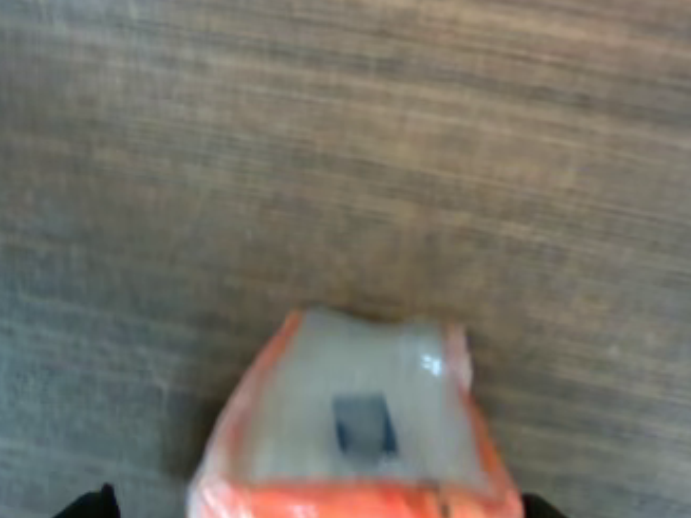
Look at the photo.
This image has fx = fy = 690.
the surface at x=535, y=235 camera distance:
10 cm
the surface at x=117, y=256 depth value:
10 cm
the surface at x=518, y=339 distance to camera:
10 cm
